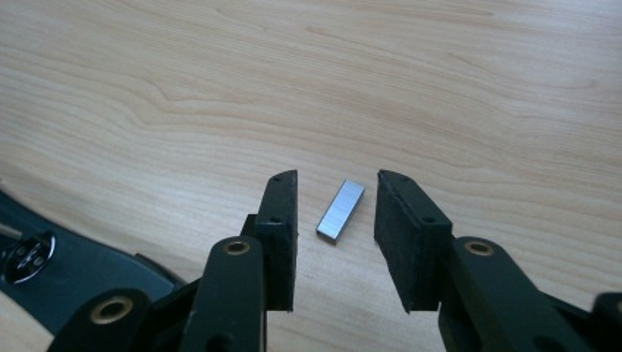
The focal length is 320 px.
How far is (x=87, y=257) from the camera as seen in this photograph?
6.63 inches

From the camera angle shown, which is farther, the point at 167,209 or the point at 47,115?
the point at 47,115

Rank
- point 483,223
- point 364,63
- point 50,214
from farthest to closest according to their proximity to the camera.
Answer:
1. point 364,63
2. point 50,214
3. point 483,223

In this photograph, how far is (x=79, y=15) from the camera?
0.306 metres

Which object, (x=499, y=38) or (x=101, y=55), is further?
(x=101, y=55)

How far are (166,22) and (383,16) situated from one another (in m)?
0.195

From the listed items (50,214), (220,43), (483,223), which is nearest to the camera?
(483,223)

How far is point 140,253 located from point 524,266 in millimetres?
209

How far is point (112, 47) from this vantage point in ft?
0.912

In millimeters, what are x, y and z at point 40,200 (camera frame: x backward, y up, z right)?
(-206, -16, -176)

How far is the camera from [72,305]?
0.513ft

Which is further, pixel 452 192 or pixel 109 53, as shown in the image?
pixel 109 53

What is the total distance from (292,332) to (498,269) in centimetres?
12.0

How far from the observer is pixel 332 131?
214 millimetres

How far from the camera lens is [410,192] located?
0.285 feet

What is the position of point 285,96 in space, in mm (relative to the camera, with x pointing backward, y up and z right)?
(-233, 58, -18)

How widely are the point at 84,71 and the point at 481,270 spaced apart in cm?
32.0

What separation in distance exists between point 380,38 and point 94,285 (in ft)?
0.831

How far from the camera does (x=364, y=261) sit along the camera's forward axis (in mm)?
170

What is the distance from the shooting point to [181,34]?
27.9 centimetres

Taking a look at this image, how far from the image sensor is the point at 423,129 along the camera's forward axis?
20.9 centimetres

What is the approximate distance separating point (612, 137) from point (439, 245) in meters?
0.202

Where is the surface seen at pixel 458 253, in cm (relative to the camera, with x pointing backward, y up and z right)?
(-6.7, -1.6, 3.1)
